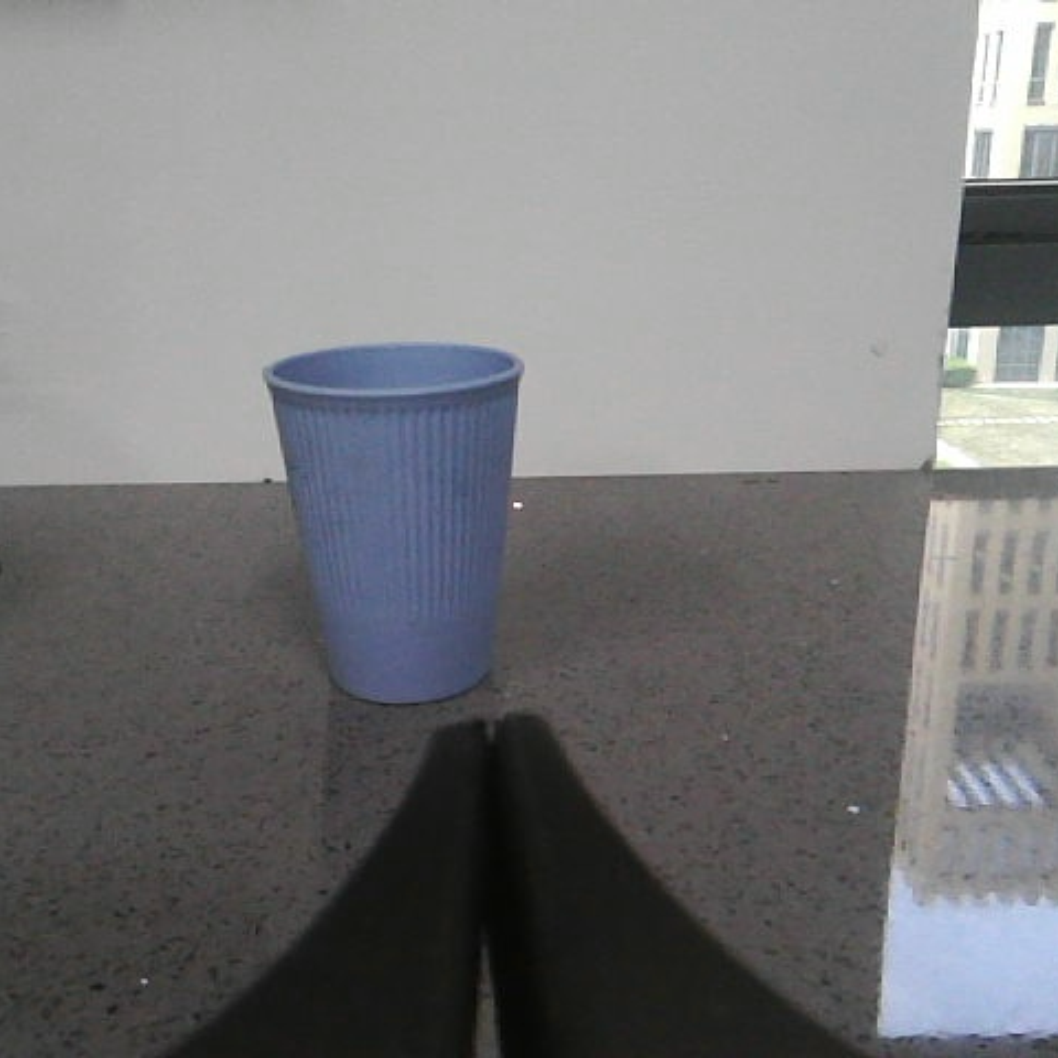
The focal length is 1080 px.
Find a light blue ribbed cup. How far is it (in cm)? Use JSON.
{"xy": [393, 430], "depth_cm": 30.6}
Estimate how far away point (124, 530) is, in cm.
51.9
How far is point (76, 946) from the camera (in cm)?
24.8
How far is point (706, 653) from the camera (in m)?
0.383
